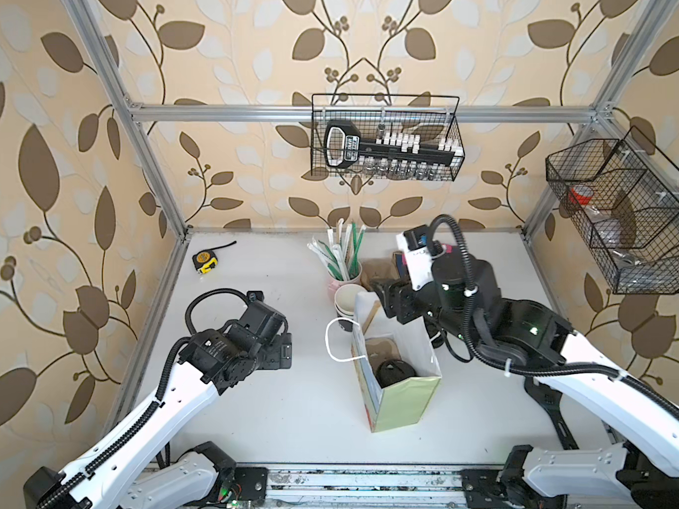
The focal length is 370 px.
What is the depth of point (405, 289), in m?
0.550
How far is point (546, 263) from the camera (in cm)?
119.6
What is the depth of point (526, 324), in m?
0.437
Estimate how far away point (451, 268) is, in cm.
45.0
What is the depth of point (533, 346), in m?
0.416
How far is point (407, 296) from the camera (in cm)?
55.1
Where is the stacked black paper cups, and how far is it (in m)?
(344, 304), 0.898 m
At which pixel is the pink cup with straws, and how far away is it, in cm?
(338, 254), 88.4 cm
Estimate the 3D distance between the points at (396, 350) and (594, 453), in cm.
43.5
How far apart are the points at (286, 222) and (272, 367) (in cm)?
64.9
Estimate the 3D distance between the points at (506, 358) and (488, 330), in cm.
3.7
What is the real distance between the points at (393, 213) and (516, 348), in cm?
83.5
